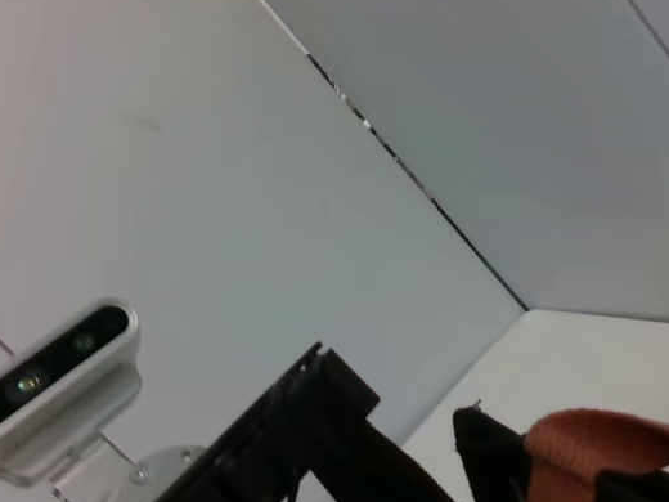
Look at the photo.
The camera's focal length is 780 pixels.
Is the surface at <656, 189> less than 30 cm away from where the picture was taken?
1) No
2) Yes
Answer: 1
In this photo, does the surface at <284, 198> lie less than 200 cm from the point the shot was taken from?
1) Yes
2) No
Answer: 1
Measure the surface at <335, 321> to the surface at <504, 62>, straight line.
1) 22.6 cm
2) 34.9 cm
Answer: 2
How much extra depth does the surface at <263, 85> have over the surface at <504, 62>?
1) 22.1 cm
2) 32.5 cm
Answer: 1
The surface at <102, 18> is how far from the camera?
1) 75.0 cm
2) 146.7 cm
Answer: 1
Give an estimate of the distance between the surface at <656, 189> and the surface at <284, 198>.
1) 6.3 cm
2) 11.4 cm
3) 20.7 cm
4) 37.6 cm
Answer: 4
